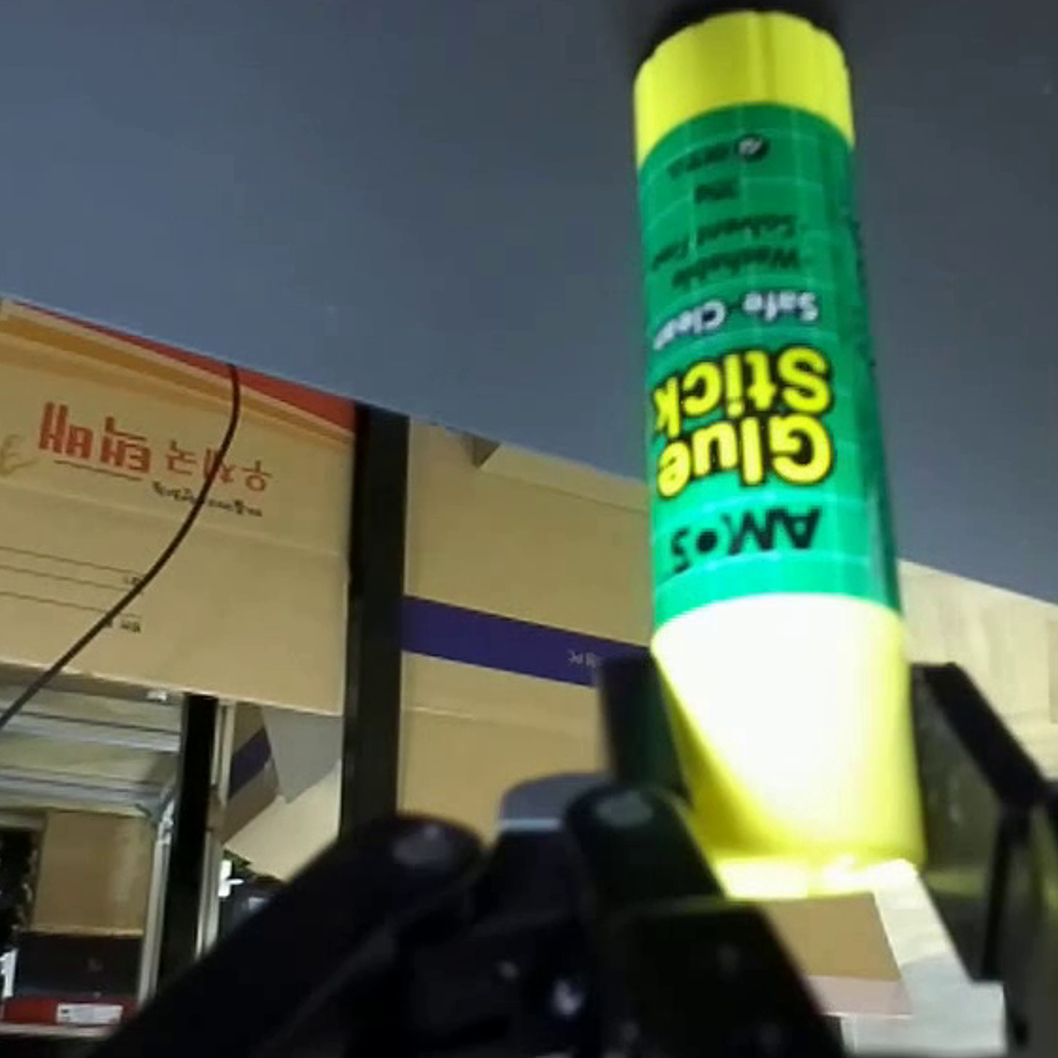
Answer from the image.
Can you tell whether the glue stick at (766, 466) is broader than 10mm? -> yes
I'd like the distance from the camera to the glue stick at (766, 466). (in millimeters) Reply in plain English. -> Around 164mm.
